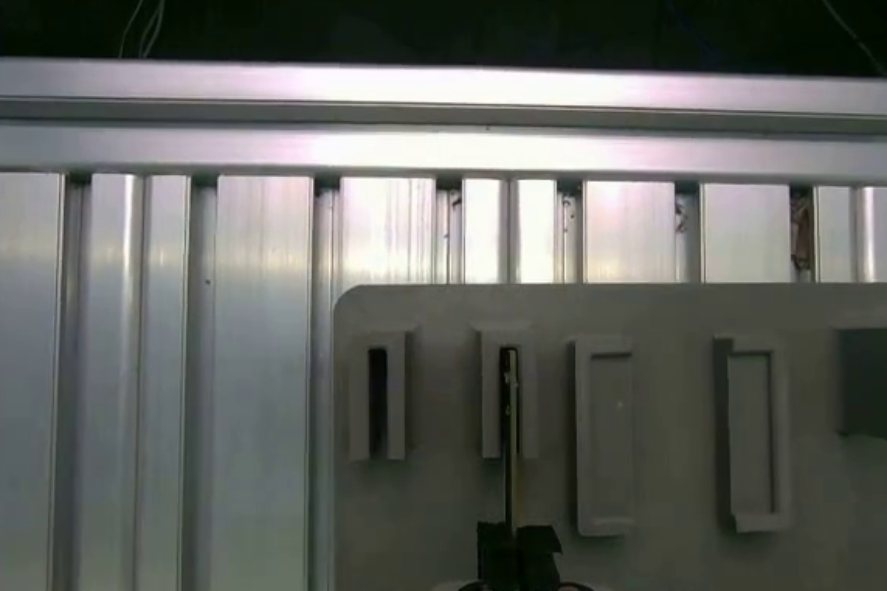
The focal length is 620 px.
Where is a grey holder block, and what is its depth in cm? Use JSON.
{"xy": [749, 365], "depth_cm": 18.6}
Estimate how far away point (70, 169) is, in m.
0.197
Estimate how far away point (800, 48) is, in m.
1.074
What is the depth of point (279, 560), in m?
0.193
